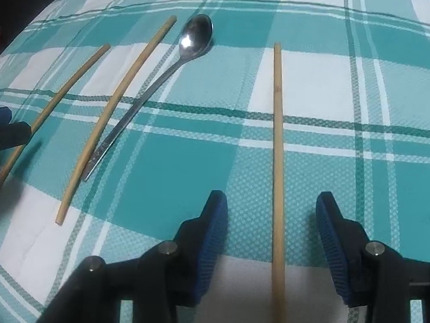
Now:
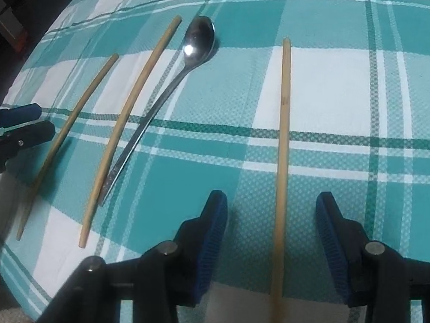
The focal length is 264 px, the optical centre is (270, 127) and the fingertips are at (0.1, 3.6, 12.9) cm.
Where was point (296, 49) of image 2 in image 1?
[286, 51]
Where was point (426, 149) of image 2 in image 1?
[403, 134]
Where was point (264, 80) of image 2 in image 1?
[257, 74]
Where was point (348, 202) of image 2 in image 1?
[339, 174]
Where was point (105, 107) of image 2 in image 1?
[94, 90]
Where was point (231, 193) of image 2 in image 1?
[228, 166]
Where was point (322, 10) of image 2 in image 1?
[308, 23]
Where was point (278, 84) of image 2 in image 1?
[271, 77]
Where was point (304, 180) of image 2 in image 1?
[298, 156]
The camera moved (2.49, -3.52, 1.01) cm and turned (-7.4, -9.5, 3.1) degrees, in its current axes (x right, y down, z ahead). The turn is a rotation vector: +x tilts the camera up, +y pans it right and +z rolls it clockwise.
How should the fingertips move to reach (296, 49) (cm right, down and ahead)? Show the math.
Same point in image 1: (286, 51)
Lens distortion: small
With the camera's turn undone = (286, 51) rotated by (7.4, 9.5, -3.1) degrees = (327, 8)
Shift in y = 8 - 49 = -41 px
Pixels from centre = 8 - 127 = -119 px
Depth = (focal length × move down - pixels from centre × move ahead) / shift = (264 × (-3.52) - (-119) × 1.01) / (-41) = (-929.28 - (-120.19)) / (-41) = -809.09 / (-41) = 19.7 cm
Right of the camera ≈ 2.0 cm
Down from the camera ≈ -6.0 cm
From the fingertips = (right, down, depth) - fingertips = (2.0, -6.0, 19.7) - (0.1, 3.6, 12.9) = (1.9, -9.6, 6.8) cm
Is that point where the fingertips would close? no
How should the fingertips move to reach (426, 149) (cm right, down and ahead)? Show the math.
Same point in image 1: (403, 134)
Lens distortion: large, but it mostly cancels out here
With the camera's turn undone = (403, 134) rotated by (7.4, 9.5, -3.1) degrees = (464, 89)
Shift in y = 89 - 149 = -60 px
Pixels from centre = 89 - 127 = -38 px
Depth = (focal length × move down - pixels from centre × move ahead) / shift = (264 × (-3.52) - (-38) × 1.01) / (-60) = (-929.28 - (-38.38)) / (-60) = -890.9 / (-60) = 14.8 cm
Right of the camera ≈ 10.0 cm
Down from the camera ≈ 1.4 cm
From the fingertips = (right, down, depth) - fingertips = (10.0, 1.4, 14.8) - (0.1, 3.6, 12.9) = (9.9, -2.2, 1.9) cm
Is that point where the fingertips would close? no
